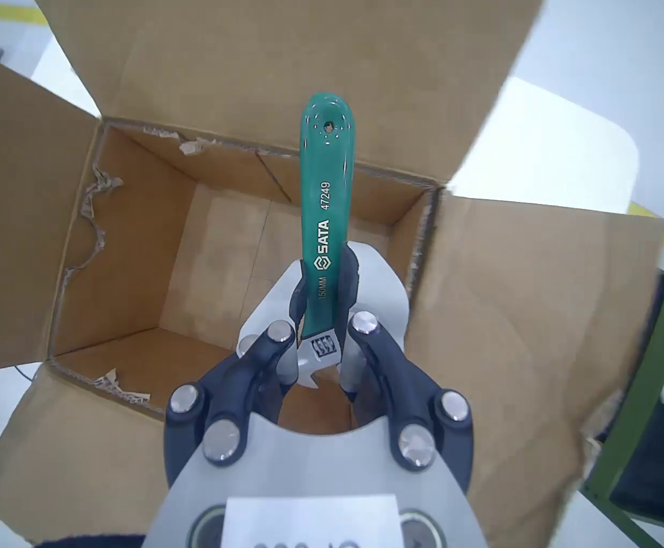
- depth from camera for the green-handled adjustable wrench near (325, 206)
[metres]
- 0.111 m
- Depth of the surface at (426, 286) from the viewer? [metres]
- 0.185 m
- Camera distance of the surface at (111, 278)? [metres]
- 0.275 m
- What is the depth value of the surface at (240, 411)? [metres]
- 0.064 m
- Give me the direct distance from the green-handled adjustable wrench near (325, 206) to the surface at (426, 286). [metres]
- 0.109 m
